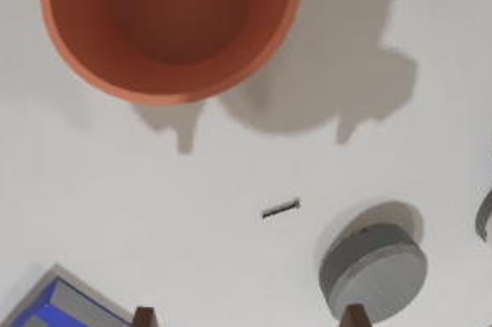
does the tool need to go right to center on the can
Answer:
Yes
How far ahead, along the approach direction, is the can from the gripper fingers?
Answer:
6.2 cm
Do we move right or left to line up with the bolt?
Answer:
Right
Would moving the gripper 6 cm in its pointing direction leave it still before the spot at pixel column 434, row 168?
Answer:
Yes
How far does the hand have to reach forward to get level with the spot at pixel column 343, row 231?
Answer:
9.6 cm
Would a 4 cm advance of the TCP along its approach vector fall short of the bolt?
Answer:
Yes
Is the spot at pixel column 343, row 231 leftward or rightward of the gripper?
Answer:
Right
